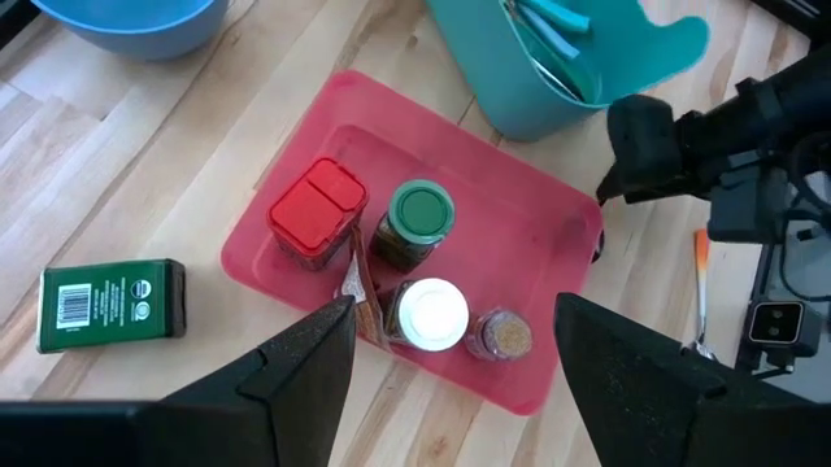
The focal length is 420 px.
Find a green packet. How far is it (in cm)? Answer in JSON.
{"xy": [112, 305], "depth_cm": 29.1}
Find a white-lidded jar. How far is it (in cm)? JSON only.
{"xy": [431, 315], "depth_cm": 25.8}
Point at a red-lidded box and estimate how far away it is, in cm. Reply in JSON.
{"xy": [316, 212], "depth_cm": 28.3}
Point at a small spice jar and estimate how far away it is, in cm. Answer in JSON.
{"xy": [500, 334], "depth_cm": 31.8}
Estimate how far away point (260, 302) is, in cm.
34.1
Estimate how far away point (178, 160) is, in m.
0.35
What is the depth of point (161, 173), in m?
0.35
